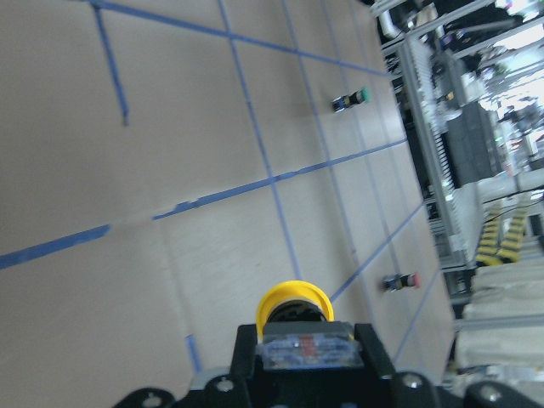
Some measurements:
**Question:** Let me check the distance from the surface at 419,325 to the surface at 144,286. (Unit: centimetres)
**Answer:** approximately 91.4cm

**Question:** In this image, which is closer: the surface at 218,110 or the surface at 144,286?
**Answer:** the surface at 144,286

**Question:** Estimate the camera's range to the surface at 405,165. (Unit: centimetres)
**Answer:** approximately 136.6cm

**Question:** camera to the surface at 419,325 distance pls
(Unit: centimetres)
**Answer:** approximately 109.8cm

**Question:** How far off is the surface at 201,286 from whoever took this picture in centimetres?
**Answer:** approximately 46.8cm

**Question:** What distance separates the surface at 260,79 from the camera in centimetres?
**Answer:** approximately 68.5cm

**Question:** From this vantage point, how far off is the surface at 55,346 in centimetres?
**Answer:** approximately 32.1cm

